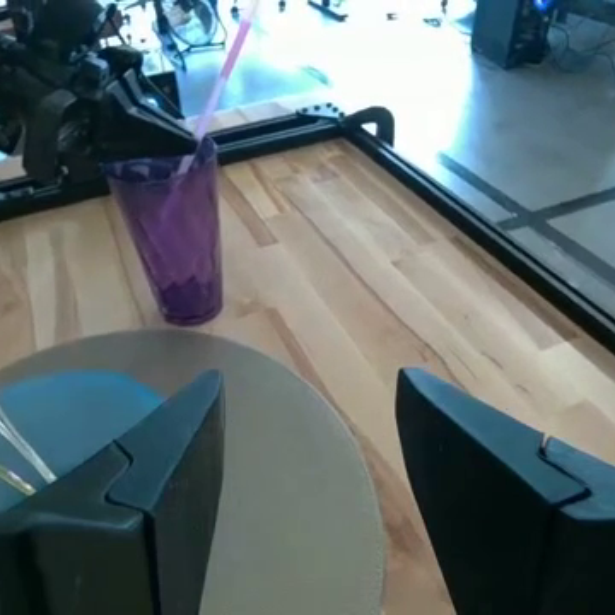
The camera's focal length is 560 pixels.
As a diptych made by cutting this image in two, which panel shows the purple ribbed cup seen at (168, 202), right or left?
left
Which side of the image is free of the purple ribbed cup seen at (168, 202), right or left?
right
